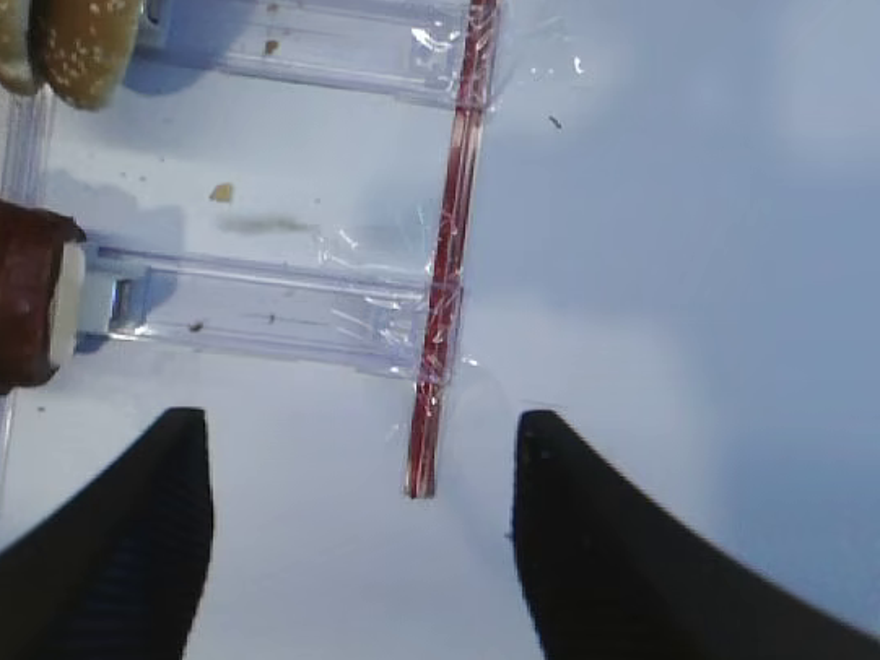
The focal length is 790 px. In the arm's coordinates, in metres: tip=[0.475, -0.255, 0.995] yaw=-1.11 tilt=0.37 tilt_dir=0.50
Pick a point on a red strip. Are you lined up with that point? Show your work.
Red strip: pixel (444, 309)
Where the gripper would land: (365, 311)
Gap right in the image ≈ 0.031 m
Gap up in the image ≈ 0.000 m
Image right, in the arm's axes = (cos(yaw), sin(yaw)) = (cos(-1.11), sin(-1.11)) = (0.445, -0.896)
Image up, in the arm's axes = (-sin(yaw), cos(yaw)) = (0.896, 0.445)
Move = gap right · image right + gap up · image up = 0.031 · (0.445, -0.896) + 0.000 · (0.896, 0.445) = (0.014, -0.028) m
New position = tip + move = (0.475, -0.255) + (0.014, -0.028) = (0.489, -0.283) m
Length of the move = √(0.014² + (-0.028)²) = 0.031 m
Lined up (within 0.02 m)? 0.031 ≥ 0.02, so no
